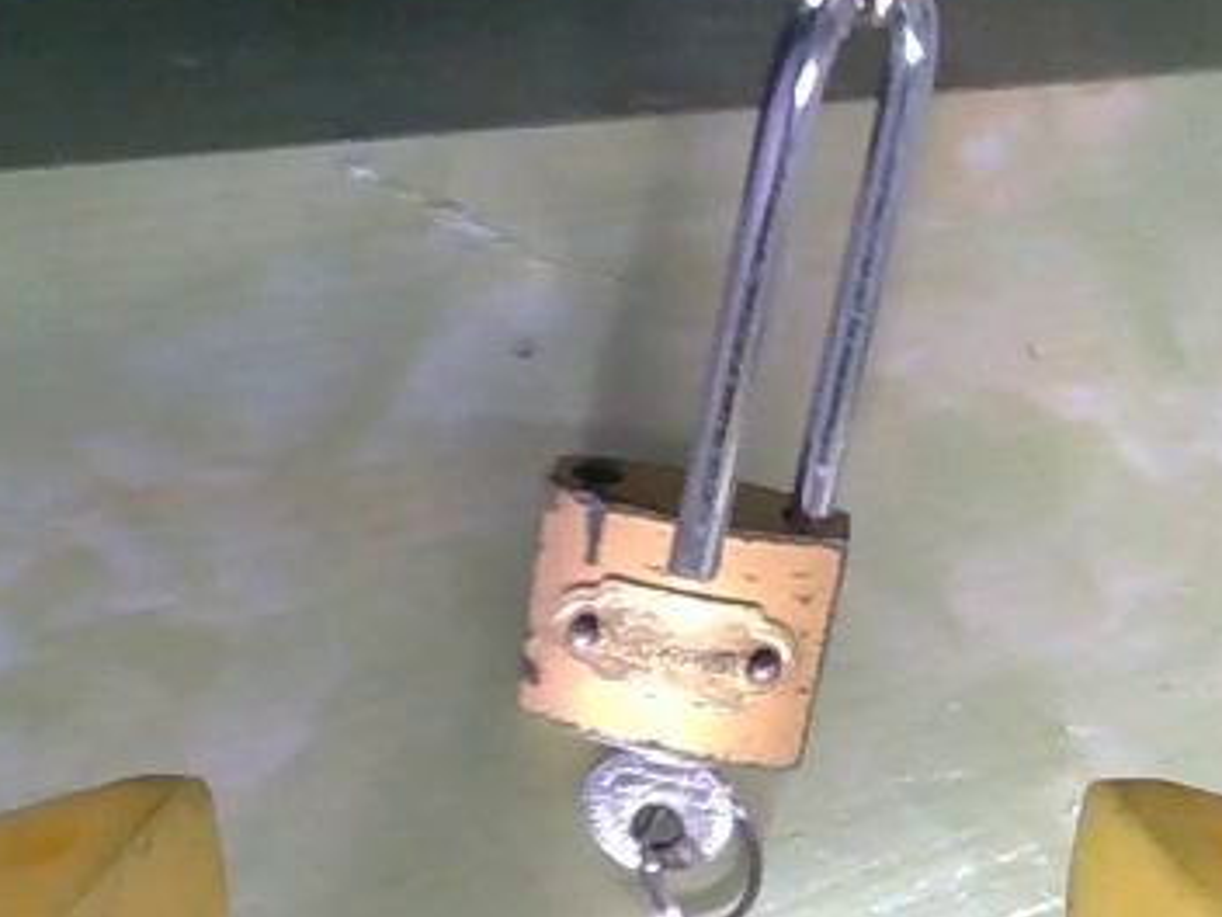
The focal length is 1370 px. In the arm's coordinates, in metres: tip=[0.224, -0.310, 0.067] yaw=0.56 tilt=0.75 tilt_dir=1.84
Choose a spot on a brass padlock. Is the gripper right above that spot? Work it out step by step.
Brass padlock: pixel (685, 581)
Spot straight below the gripper: (536, 720)
Error right in the picture: about 0.012 m
Error up in the picture: about 0.014 m
Picture right, in the arm's axes = (cos(yaw), sin(yaw)) = (cos(0.56), sin(0.56)) = (0.847, 0.531)
Picture up, in the arm's axes = (-sin(yaw), cos(yaw)) = (-0.531, 0.847)
Move = error right * picture right + error up * picture up = 0.012 * (0.847, 0.531) + 0.014 * (-0.531, 0.847) = (0.003, 0.018) m
Target = tip + move = (0.224, -0.310) + (0.003, 0.018) = (0.227, -0.292) m
Distance to move = sqrt(0.003^2 + 0.018^2) = 0.018 m
Lined up (within 0.02 m)? 0.018 < 0.02, so yes
